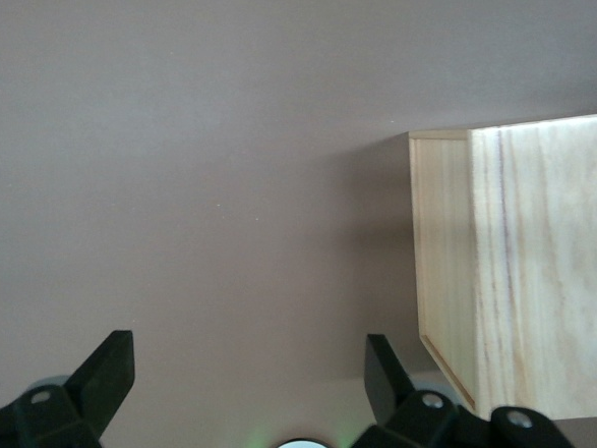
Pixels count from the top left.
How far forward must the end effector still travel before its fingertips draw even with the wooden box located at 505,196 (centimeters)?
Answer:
approx. 25.0 cm
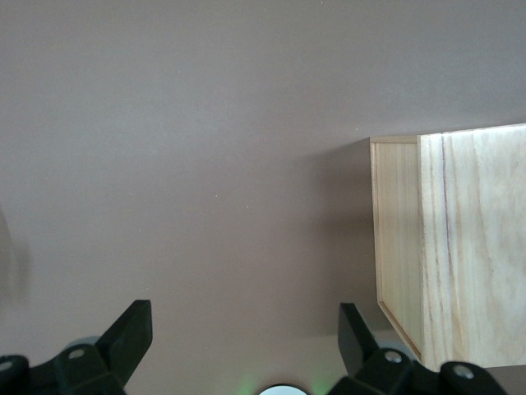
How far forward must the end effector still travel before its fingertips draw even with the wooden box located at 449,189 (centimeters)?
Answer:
approx. 25.4 cm
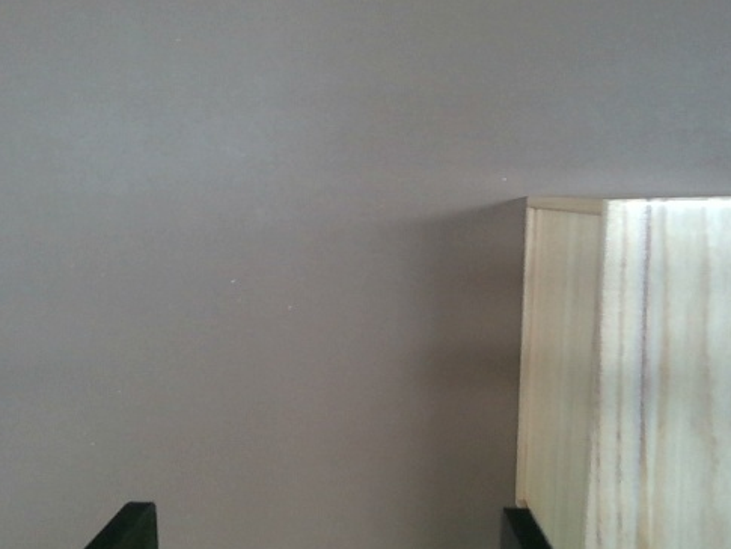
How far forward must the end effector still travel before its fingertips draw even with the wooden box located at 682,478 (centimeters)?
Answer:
approx. 26.5 cm
